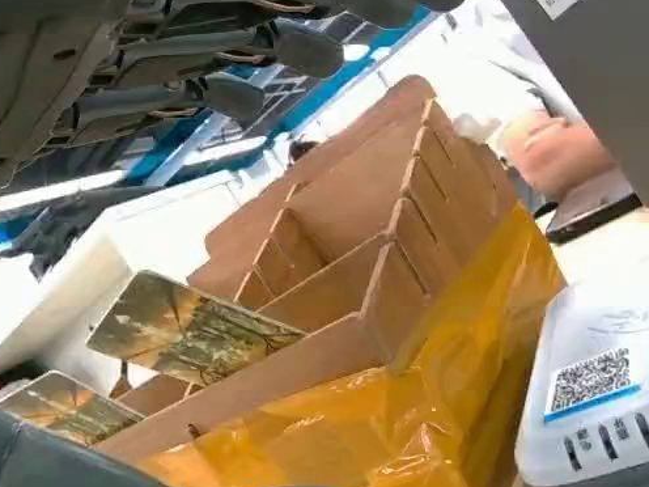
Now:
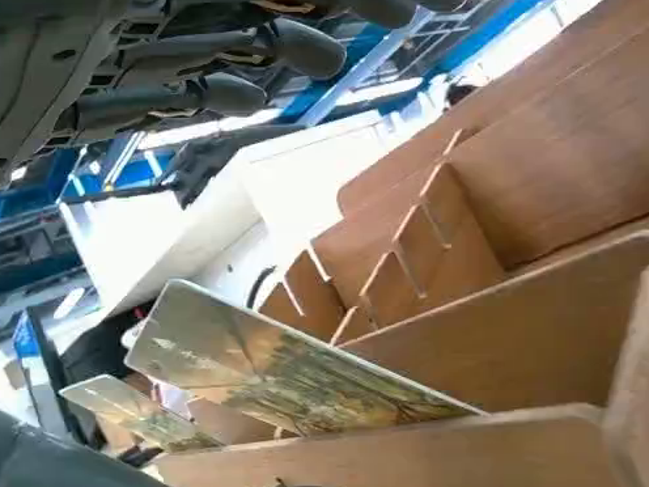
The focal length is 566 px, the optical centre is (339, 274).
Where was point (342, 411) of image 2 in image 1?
[233, 353]
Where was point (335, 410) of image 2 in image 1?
[229, 352]
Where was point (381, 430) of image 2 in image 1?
[257, 362]
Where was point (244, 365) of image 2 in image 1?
[173, 327]
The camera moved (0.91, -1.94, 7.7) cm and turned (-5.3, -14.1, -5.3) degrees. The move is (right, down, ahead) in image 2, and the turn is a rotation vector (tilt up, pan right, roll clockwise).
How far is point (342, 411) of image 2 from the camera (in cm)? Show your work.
In image 1: (233, 353)
Lens distortion: small
Without the rotation = (233, 353) rotated by (5.3, 14.1, 5.3) degrees = (369, 296)
Disparity in y = 296 - 411 = -115 px
Pixels from centre = 296 - 274 = 22 px
Depth = (focal length * move down - pixels from centre * move ahead) / disparity = (566 * (-1.94) - 22 * 7.7) / (-115) = (-1098.04 - 169.4) / (-115) = -1267.44 / (-115) = 11.0 cm
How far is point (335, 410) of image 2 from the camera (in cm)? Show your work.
In image 1: (229, 352)
Lens distortion: small
Without the rotation = (229, 352) rotated by (5.3, 14.1, 5.3) degrees = (366, 294)
Disparity in y = 294 - 410 = -116 px
Pixels from centre = 294 - 274 = 20 px
Depth = (focal length * move down - pixels from centre * move ahead) / disparity = (566 * (-1.94) - 20 * 7.7) / (-116) = (-1098.04 - 154) / (-116) = -1252.04 / (-116) = 10.8 cm
